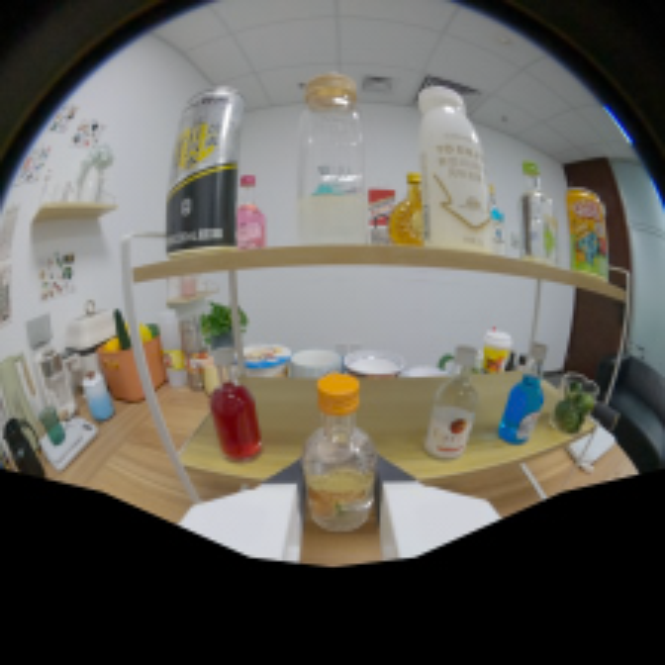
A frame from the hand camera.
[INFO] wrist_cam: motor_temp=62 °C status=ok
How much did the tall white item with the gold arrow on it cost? I can't tell its price from the photo.
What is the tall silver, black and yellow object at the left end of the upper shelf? It is a drinks can.
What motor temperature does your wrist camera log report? 62 °C
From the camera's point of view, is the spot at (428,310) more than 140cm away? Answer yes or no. yes
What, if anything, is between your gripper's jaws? A clear bottle with an orange cap
